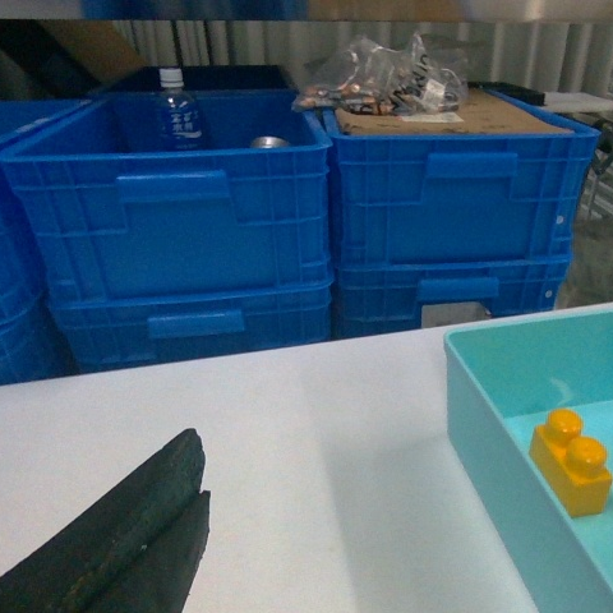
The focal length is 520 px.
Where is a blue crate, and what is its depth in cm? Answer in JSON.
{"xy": [133, 220], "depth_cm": 51.4}
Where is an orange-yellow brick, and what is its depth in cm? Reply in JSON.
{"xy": [570, 459], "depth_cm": 35.4}
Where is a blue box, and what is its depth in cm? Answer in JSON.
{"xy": [379, 300], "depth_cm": 66.0}
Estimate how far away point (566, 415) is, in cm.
38.0
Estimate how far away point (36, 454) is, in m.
0.43
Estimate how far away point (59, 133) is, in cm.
59.1
